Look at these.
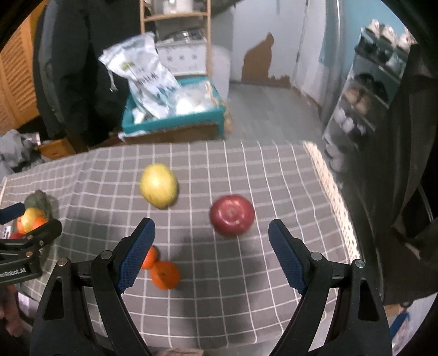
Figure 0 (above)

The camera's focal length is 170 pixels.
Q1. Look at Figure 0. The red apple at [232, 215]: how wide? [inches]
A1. 2.7

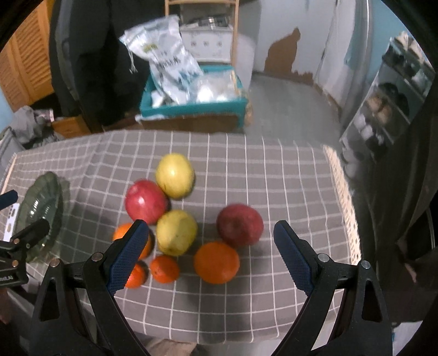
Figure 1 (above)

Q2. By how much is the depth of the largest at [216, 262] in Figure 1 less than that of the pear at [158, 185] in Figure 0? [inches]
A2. 2.6

